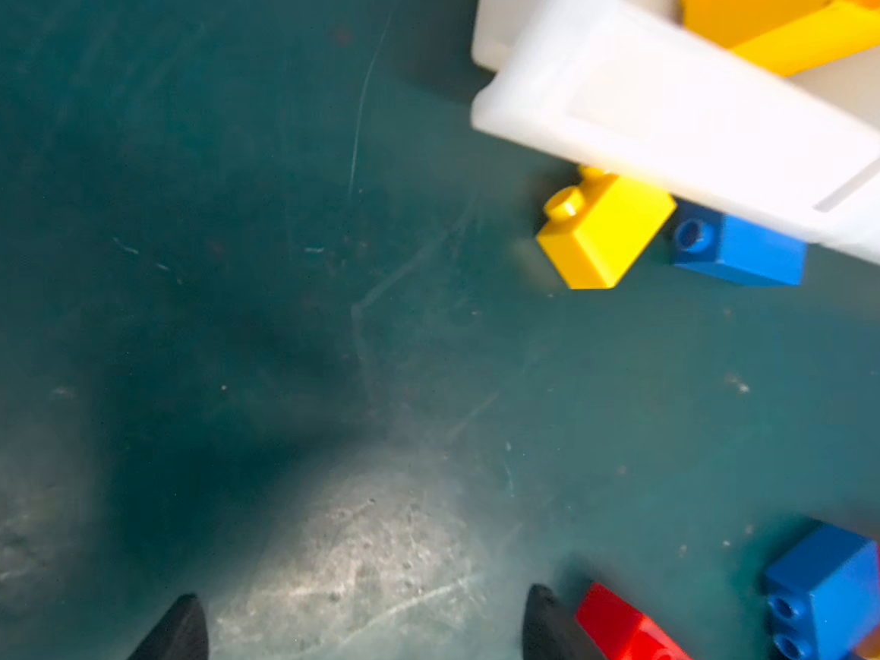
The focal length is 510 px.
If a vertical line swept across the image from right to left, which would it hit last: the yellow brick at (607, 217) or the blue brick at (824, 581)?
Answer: the yellow brick
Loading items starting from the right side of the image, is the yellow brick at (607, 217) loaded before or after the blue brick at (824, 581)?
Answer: after
